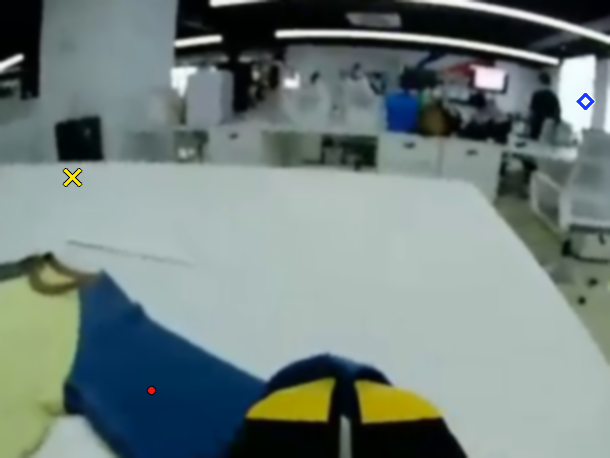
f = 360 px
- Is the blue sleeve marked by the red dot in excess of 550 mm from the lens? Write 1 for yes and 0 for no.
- 0
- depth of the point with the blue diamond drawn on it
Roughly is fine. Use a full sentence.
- The camera's distance to the point with the blue diamond drawn on it comes out to 4851 mm.
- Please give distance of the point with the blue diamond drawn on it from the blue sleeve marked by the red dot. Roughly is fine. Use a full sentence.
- Straight-line distance, the point with the blue diamond drawn on it to the blue sleeve marked by the red dot: 7435 mm.
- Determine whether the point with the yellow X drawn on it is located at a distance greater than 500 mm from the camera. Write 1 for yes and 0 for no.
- 1
